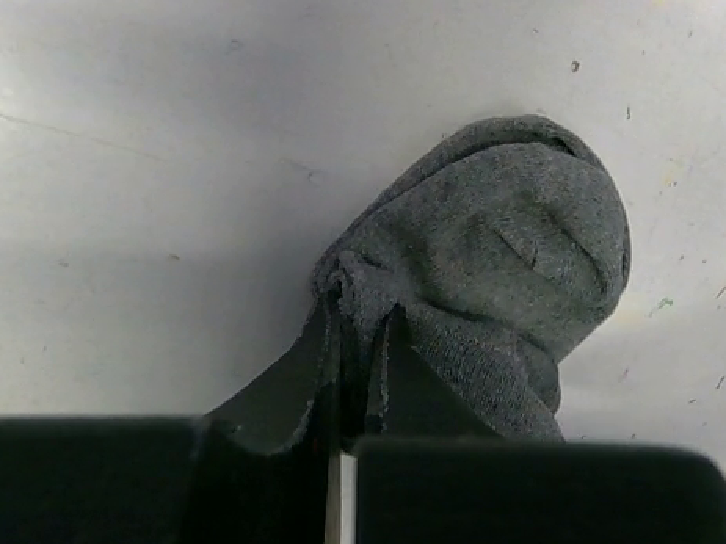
further back: point (166, 251) or point (703, 39):
Point (703, 39)
3D dist point (196, 295) to point (65, 300):
3 centimetres
nearer the camera, point (446, 458) or point (65, 300):
Point (446, 458)
